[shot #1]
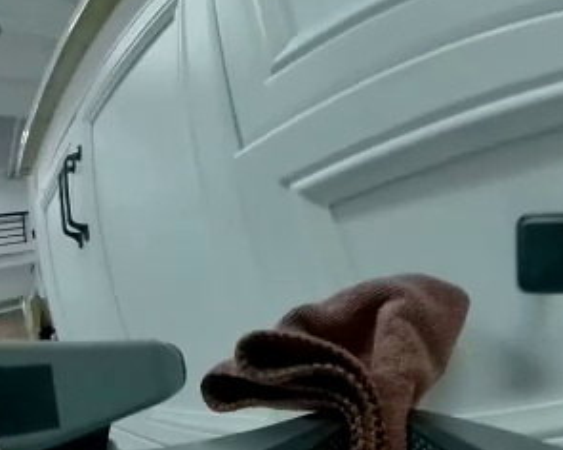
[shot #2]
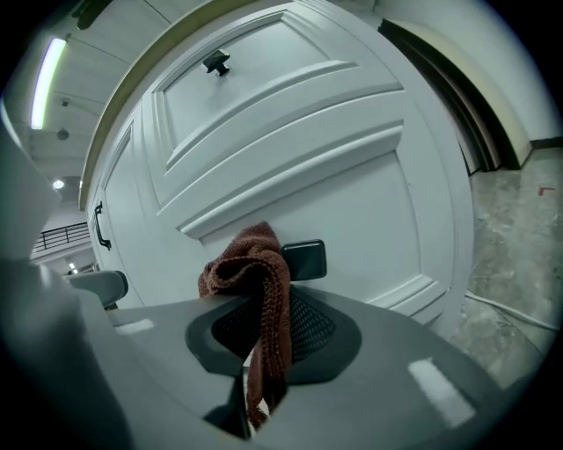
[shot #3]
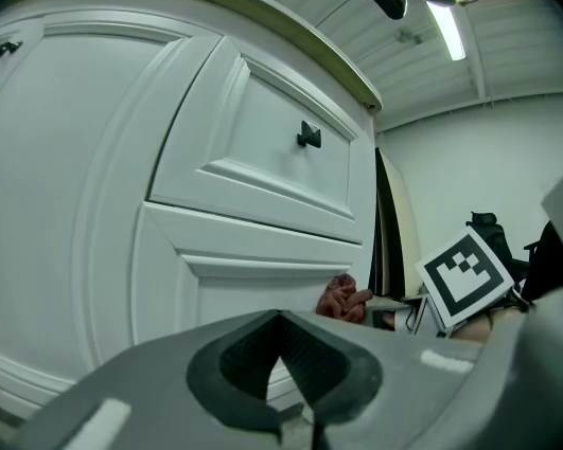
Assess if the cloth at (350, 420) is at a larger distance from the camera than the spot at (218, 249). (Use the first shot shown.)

no

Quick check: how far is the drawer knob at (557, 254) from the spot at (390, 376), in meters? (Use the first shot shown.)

0.075

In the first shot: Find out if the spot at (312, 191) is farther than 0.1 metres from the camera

yes

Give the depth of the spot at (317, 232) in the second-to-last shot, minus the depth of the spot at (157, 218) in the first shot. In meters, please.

-0.149

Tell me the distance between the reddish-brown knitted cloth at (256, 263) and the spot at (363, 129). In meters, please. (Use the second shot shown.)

0.130

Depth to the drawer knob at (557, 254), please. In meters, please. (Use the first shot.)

0.067

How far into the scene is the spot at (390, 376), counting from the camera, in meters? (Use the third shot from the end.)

0.084

